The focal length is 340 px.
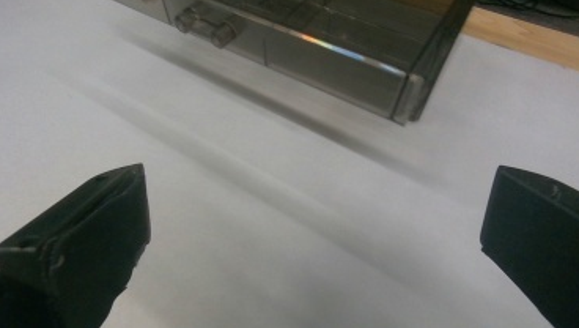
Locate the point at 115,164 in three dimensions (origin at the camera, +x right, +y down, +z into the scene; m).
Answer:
(-0.117, 0.000, 0.227)

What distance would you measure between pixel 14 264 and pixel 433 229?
0.20 meters

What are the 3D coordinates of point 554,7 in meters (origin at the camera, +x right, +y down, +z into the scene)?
(1.183, -0.700, 1.543)

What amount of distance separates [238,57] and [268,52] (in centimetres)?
13.0

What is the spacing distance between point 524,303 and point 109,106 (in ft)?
0.98

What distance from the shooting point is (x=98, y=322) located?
0.07m

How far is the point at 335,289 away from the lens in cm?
18.6

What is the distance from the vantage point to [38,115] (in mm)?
250

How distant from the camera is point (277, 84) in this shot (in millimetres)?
278

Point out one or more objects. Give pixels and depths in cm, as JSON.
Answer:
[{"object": "handle", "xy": [203, 21], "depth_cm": 18.3}]

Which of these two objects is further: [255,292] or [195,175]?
[195,175]

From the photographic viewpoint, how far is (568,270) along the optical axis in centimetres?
6.9

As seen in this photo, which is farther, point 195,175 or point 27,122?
point 27,122

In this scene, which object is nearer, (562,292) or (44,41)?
(562,292)

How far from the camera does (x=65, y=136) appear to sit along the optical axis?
9.40 inches

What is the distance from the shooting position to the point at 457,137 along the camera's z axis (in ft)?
0.82

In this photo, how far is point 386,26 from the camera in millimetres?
203

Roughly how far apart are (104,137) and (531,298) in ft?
0.82
